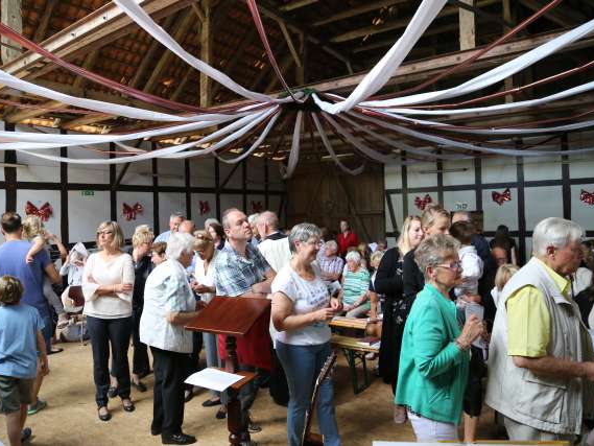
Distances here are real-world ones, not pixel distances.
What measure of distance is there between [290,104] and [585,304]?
9.26 feet

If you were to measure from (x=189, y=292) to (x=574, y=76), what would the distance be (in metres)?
9.11

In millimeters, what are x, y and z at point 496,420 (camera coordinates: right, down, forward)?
(1468, 1454, 3390)

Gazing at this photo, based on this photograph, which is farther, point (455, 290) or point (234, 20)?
point (234, 20)

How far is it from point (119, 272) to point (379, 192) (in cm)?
932

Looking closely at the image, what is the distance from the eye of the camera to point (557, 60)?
9.26 m

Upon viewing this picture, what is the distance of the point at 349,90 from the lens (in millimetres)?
5688

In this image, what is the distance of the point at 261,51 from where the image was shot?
984 cm

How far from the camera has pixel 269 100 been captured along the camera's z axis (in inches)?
157

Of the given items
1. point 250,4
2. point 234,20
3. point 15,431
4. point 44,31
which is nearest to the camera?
point 250,4

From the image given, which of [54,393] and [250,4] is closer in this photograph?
[250,4]

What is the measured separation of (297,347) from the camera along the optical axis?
2536 mm

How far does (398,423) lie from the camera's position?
3.47 metres

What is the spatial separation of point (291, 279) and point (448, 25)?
8145 millimetres

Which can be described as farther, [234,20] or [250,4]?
[234,20]

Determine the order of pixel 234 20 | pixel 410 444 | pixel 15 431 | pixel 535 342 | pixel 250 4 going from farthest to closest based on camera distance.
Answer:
pixel 234 20, pixel 15 431, pixel 250 4, pixel 535 342, pixel 410 444

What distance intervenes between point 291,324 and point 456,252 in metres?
0.93

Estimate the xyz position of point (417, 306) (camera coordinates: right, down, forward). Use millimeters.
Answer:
(512, 357, 1957)

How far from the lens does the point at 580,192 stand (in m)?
8.95

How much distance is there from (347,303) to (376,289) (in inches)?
96.5

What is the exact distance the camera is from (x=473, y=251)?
10.4ft

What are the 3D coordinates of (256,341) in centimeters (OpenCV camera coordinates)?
(-27, 77, 297)

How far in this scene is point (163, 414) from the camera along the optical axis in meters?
3.28
